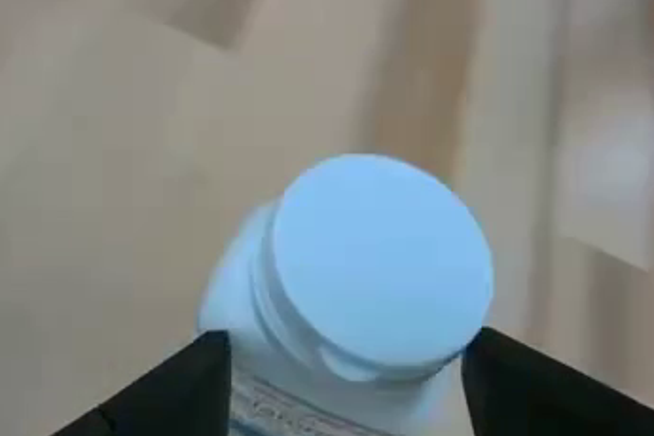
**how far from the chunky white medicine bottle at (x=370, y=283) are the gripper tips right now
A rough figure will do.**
Approximately 2 cm.

